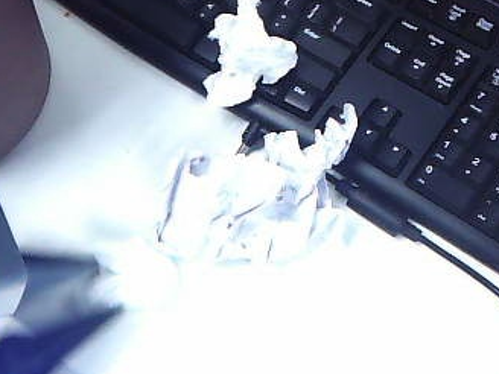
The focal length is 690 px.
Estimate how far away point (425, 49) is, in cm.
44.2
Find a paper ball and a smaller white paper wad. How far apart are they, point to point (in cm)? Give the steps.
Paper ball: at (248, 201), depth ≈ 42.7 cm
Smaller white paper wad: at (248, 52), depth ≈ 42.2 cm
Gap across the image ≈ 9.2 cm
Depth gap = 42.7 − 42.2 = 0.5 cm
Distance = √(gap across the image² + depth gap²) = √(9.2² + 0.5²) = 9.2 cm
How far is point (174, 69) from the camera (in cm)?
47.4
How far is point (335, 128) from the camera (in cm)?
40.6
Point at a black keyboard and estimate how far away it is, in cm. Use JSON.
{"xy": [446, 108], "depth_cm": 42.7}
